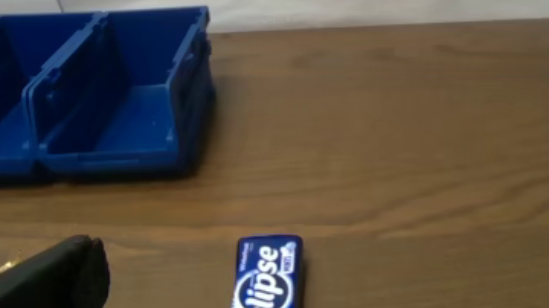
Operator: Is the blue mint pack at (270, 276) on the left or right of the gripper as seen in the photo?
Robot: left
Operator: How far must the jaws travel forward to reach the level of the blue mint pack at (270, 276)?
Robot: ~11.6 centimetres
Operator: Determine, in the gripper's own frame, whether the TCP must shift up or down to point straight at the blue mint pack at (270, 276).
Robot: down
